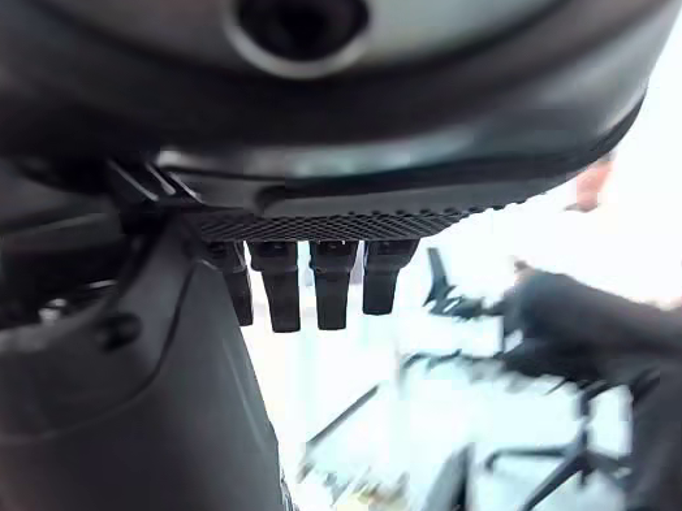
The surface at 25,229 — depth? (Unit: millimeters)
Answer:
51
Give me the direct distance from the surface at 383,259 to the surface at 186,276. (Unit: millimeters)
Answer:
81
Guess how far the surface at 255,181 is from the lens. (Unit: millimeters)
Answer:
60
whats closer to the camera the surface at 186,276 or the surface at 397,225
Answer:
surface at 186,276
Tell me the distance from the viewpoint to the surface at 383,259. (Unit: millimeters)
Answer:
133
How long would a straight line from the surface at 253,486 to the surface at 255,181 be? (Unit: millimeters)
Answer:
57
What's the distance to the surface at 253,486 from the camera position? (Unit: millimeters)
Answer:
72
